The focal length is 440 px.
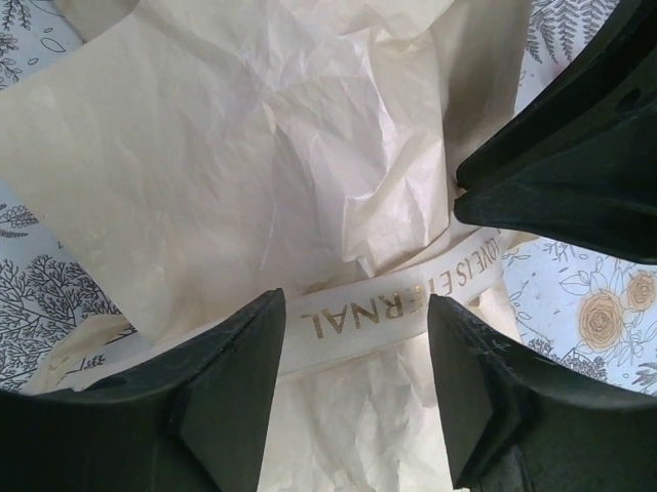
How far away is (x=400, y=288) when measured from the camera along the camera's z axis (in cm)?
15.3

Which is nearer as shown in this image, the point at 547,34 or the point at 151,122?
the point at 151,122

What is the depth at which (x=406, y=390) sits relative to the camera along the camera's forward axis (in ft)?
0.52

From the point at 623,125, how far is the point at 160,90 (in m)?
0.14

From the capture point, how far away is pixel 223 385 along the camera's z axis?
8.8cm

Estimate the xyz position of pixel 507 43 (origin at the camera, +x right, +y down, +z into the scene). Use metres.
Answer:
(0.080, -0.090, 0.190)

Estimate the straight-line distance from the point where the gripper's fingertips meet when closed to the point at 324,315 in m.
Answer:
0.01

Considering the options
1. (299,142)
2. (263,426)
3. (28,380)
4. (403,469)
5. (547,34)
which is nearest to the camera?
(263,426)

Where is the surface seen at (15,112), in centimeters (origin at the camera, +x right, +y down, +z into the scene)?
(-9.4, -4.0, 14.0)

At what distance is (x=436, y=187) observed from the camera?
15.6cm

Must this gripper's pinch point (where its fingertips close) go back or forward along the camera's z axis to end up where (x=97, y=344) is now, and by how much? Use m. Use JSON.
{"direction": "forward", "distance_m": 0.066}

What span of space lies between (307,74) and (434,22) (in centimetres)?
4.9

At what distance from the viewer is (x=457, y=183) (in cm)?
20.0

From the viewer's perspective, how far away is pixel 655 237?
0.15 m

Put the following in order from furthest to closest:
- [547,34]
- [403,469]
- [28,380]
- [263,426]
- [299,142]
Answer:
[547,34] > [28,380] > [403,469] > [299,142] > [263,426]

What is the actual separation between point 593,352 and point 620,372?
0.03 meters

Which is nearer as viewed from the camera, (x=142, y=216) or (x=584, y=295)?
(x=142, y=216)

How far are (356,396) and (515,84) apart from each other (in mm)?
164

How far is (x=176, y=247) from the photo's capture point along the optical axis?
162mm

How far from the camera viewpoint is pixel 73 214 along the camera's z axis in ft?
0.49

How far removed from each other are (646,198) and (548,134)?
0.145ft

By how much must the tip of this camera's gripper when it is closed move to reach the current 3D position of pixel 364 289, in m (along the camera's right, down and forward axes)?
(0.003, -0.005, 0.002)

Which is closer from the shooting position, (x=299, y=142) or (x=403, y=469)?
(x=299, y=142)

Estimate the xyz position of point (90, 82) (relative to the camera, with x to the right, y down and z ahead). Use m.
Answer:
(-0.074, -0.051, 0.144)

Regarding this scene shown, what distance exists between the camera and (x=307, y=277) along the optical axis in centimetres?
15.5

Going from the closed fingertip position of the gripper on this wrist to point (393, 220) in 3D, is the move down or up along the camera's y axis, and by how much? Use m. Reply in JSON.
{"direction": "up", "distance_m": 0.029}
